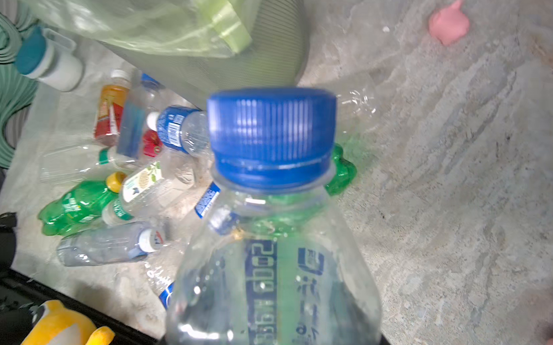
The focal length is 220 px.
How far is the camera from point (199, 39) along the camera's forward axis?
17.5cm

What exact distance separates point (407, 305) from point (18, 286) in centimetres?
67.1

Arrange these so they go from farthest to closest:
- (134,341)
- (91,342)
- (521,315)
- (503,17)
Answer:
(134,341) > (91,342) > (503,17) > (521,315)

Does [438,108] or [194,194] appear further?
[194,194]

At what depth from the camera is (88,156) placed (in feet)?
1.236

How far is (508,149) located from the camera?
244 millimetres

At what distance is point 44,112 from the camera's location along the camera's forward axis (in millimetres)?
521

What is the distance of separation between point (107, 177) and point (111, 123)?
9.0 cm

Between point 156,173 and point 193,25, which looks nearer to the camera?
point 193,25

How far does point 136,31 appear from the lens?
14.6cm

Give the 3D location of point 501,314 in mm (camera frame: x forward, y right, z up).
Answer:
(222, 215, -128)

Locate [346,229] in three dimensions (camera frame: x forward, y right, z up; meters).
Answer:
(0.271, 0.083, -0.063)

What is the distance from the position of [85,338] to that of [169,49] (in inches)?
15.15

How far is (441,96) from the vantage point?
0.897 feet

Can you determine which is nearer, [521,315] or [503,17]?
[521,315]

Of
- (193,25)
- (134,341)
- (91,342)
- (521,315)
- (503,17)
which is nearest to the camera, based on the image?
(193,25)

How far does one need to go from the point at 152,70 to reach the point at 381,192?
29.2 centimetres

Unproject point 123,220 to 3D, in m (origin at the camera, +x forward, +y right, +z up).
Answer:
(0.350, -0.241, -0.071)

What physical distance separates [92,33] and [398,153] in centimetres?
29.8

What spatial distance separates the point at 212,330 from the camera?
60 millimetres

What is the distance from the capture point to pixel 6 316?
35.6cm

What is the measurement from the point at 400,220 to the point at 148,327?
377 millimetres

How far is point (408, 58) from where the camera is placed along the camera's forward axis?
29.3 cm
